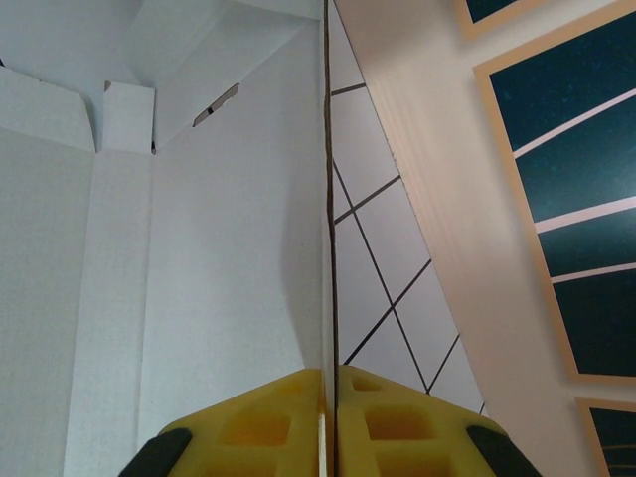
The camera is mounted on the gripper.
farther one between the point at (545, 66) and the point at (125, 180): the point at (545, 66)
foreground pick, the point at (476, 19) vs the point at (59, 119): the point at (59, 119)
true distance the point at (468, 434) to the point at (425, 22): 36.5 cm
